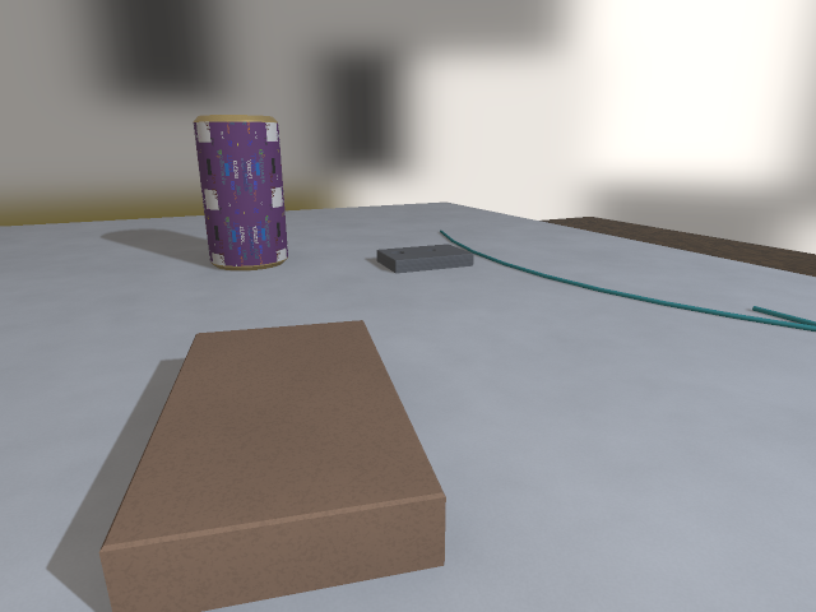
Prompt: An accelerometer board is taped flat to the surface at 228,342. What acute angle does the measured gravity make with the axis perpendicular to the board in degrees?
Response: 0

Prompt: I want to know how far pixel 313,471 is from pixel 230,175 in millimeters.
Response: 328

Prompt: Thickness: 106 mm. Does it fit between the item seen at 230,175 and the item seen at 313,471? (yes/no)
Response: yes

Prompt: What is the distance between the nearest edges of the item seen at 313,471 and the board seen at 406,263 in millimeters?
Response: 178

